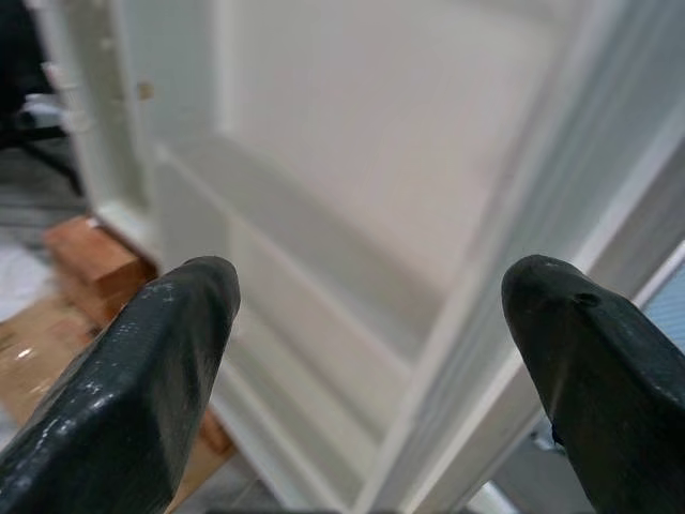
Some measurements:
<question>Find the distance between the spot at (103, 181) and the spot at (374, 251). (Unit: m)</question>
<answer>About 0.776 meters.</answer>
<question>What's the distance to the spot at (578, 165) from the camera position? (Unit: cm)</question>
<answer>16.7 centimeters or so.</answer>
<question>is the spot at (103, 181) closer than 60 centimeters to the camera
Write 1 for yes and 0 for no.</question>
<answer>0</answer>
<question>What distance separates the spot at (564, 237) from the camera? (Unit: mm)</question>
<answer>200 millimeters, roughly.</answer>
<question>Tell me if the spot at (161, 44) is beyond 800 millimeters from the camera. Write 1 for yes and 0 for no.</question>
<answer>0</answer>
